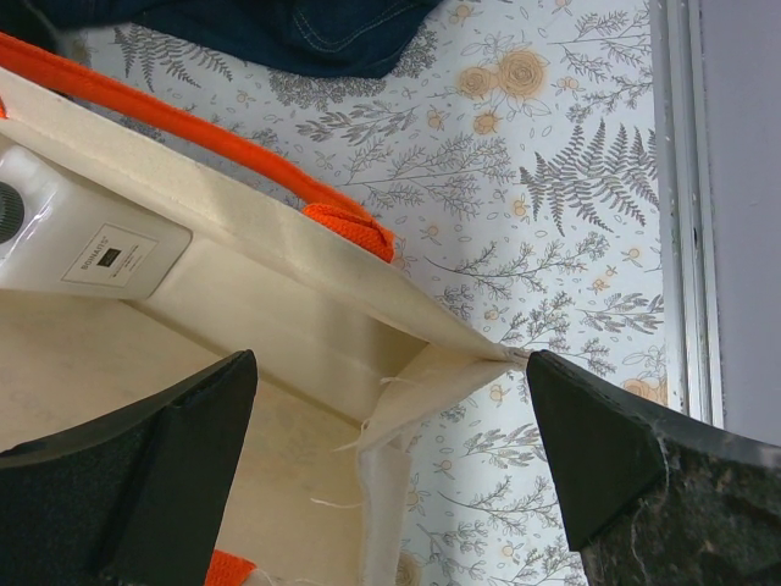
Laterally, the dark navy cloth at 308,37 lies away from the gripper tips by 2.9in to the left.
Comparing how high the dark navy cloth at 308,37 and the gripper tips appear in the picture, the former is higher.
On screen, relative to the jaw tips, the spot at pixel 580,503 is lower.
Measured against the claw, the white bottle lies left.
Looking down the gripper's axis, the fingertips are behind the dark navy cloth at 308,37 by 13.6in.
